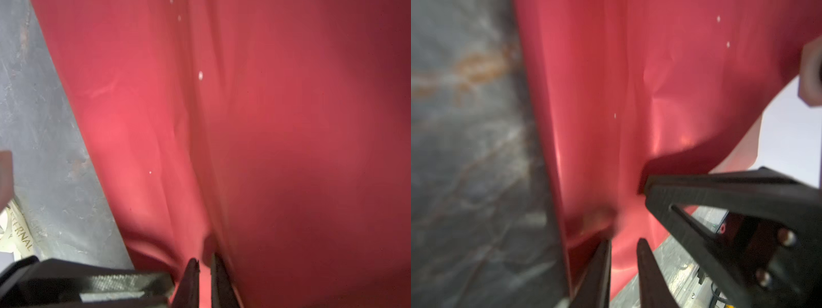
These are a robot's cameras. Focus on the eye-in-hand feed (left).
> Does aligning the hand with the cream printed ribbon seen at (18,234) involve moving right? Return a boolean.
false
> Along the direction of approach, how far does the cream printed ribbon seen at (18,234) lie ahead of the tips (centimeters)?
That'd be 14.4 centimeters.
